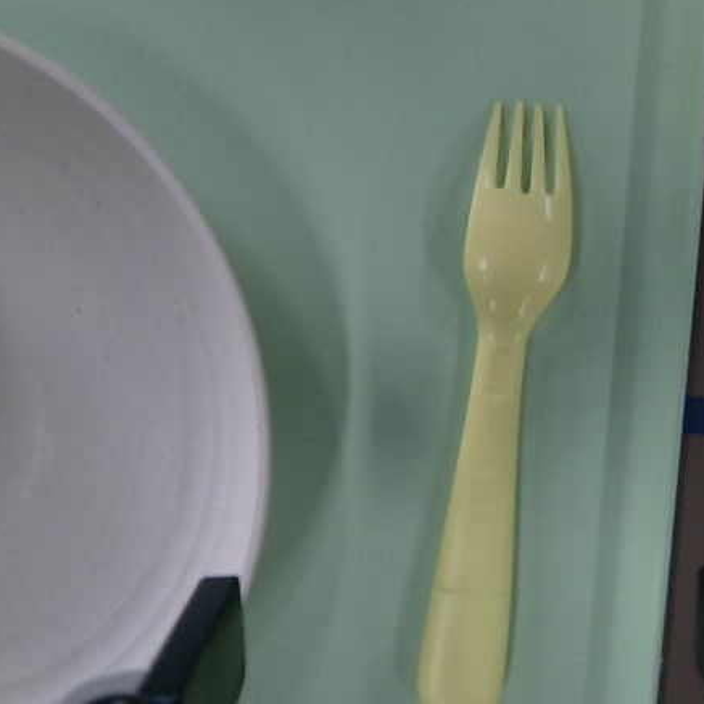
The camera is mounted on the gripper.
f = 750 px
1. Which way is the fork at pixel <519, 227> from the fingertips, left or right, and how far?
Estimate: 0.014m to the right.
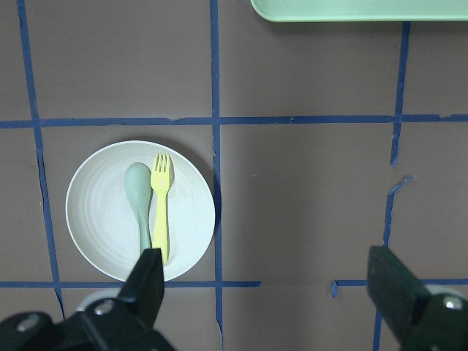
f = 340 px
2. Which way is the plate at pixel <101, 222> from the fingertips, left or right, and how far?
Estimate: 0.212m to the left.
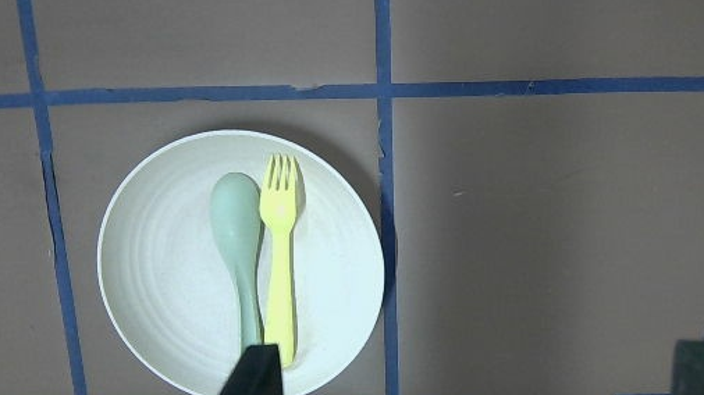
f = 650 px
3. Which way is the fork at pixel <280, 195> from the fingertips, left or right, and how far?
Estimate: 0.119m to the left.
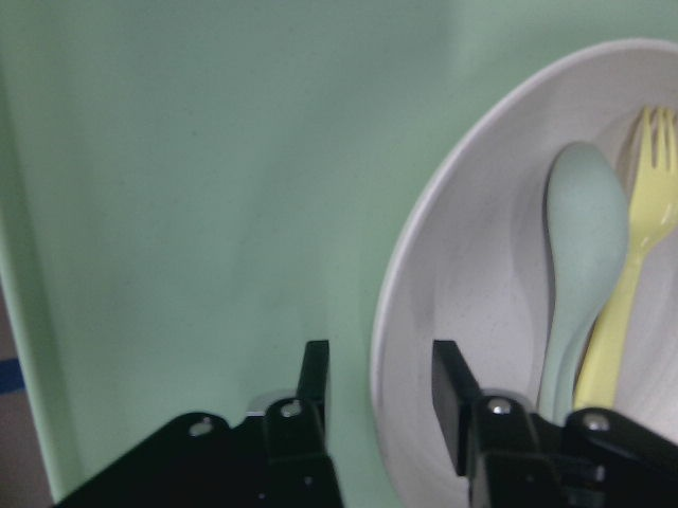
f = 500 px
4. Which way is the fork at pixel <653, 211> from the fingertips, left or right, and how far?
Estimate: 0.106m to the right.
